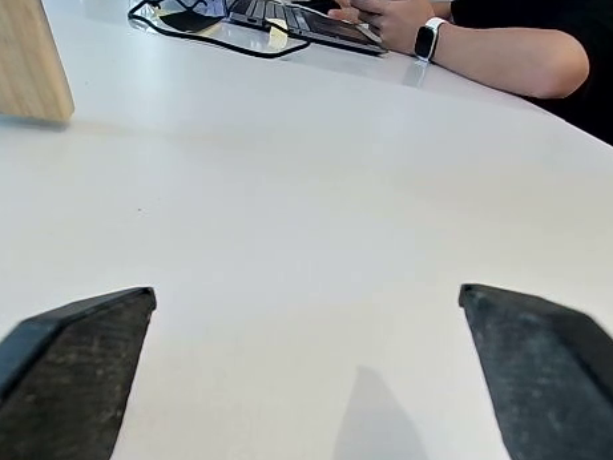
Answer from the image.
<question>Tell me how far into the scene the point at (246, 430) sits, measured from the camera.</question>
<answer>~9.7 cm</answer>
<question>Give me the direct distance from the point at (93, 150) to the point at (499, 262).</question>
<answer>~20.3 cm</answer>
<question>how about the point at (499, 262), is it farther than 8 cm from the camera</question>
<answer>Yes</answer>
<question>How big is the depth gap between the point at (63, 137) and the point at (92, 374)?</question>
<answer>~13.3 cm</answer>
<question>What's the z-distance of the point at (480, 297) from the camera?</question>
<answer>~9.2 cm</answer>
